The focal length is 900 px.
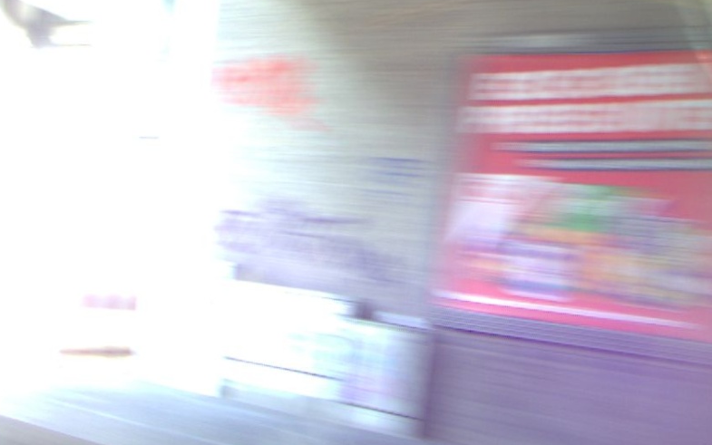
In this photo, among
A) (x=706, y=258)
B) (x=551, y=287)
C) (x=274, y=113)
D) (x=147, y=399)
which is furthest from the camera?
(x=274, y=113)

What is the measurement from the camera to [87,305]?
1100 cm

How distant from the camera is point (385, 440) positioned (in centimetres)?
837

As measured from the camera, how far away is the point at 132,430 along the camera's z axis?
7336 mm

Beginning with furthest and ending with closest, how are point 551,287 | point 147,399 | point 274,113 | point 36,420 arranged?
point 274,113 > point 147,399 > point 551,287 > point 36,420

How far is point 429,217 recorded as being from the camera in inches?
371

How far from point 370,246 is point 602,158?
2.63 metres

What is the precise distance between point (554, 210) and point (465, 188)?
96 centimetres

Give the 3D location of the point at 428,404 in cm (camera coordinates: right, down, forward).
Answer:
(74, 179, 901)

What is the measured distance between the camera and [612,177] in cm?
840

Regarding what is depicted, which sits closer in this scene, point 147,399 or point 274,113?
point 147,399

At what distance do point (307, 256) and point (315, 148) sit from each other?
118 cm

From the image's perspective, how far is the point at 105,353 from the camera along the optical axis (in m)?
11.3

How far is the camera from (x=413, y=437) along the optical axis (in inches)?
347

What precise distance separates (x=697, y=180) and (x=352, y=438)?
383cm

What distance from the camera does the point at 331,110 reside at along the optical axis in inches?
403

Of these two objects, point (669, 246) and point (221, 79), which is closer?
point (669, 246)

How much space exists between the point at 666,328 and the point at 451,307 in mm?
2094

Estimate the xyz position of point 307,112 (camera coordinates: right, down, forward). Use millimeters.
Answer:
(-553, -1201, 10418)

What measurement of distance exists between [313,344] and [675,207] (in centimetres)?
381

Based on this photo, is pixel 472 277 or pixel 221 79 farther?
pixel 221 79

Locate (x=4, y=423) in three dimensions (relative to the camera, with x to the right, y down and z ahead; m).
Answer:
(-2.78, 1.53, 6.98)

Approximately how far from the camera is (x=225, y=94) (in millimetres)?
11102
